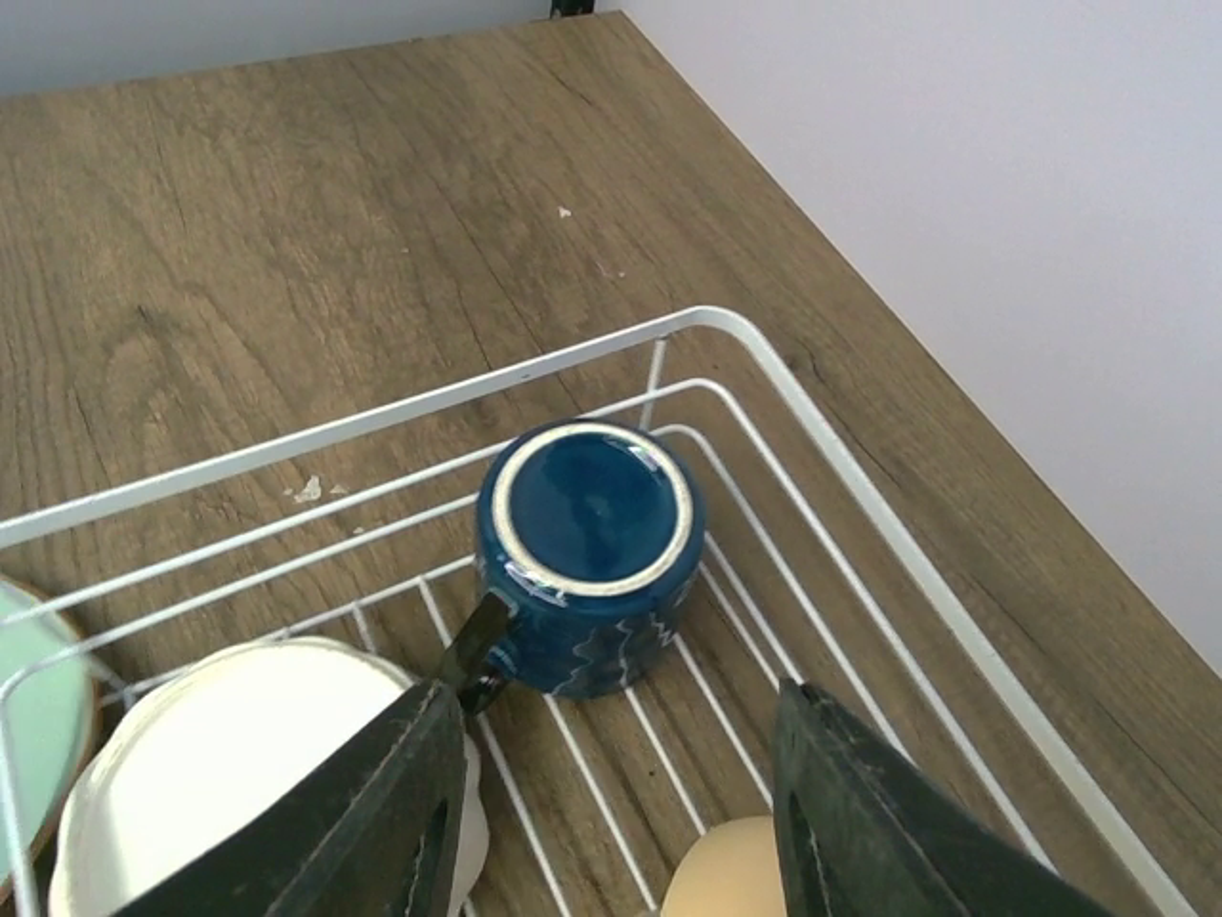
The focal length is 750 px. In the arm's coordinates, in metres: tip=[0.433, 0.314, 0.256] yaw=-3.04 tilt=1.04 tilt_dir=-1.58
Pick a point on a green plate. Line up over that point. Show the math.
Green plate: at (52, 705)
Spot straight below the gripper: (506, 881)
Offset right in the picture ≈ -0.184 m
Offset up in the picture ≈ 0.057 m
Picture right, in the arm's axes = (cos(yaw), sin(yaw)) = (cos(-3.04), sin(-3.04)) = (-0.995, -0.101)
Picture up, in the arm's axes = (-sin(yaw), cos(yaw)) = (0.101, -0.995)
Move = offset right × picture right + offset up × picture up = -0.184 × (-0.995, -0.101) + 0.057 × (0.101, -0.995) = (0.189, -0.038) m
Target = tip + move = (0.433, 0.314) + (0.189, -0.038) = (0.622, 0.276) m
Distance to move = √(0.189² + (-0.038)²) = 0.193 m
Lined up to begin with (within 0.02 m)? 0.193 ≥ 0.02, so no
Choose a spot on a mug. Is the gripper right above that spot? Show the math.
Mug: at (587, 507)
Spot straight below the gripper: (506, 881)
Offset right in the picture ≈ 0.013 m
Offset up in the picture ≈ 0.110 m
Picture right, in the arm's axes = (cos(yaw), sin(yaw)) = (cos(-3.04), sin(-3.04)) = (-0.995, -0.101)
Picture up, in the arm's axes = (-sin(yaw), cos(yaw)) = (0.101, -0.995)
Move = offset right × picture right + offset up × picture up = 0.013 × (-0.995, -0.101) + 0.110 × (0.101, -0.995) = (-0.002, -0.111) m
Target = tip + move = (0.433, 0.314) + (-0.002, -0.111) = (0.431, 0.203) m
Distance to move = √((-0.002)² + (-0.111)²) = 0.111 m
Lined up (within 0.02 m)? 0.111 ≥ 0.02, so no
